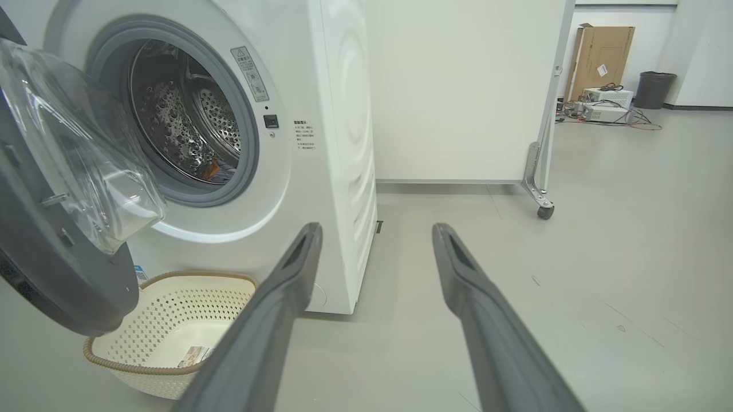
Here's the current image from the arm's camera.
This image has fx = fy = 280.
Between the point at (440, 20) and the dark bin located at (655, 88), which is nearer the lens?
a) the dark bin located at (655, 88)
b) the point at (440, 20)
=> b
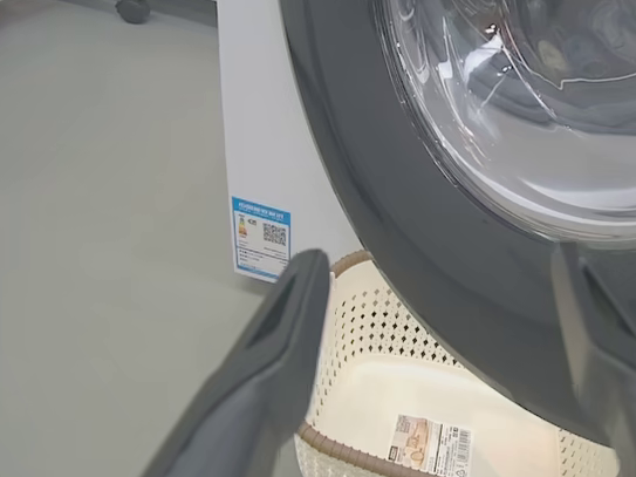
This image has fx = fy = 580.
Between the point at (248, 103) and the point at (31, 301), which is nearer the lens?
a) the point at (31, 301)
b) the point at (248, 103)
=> b
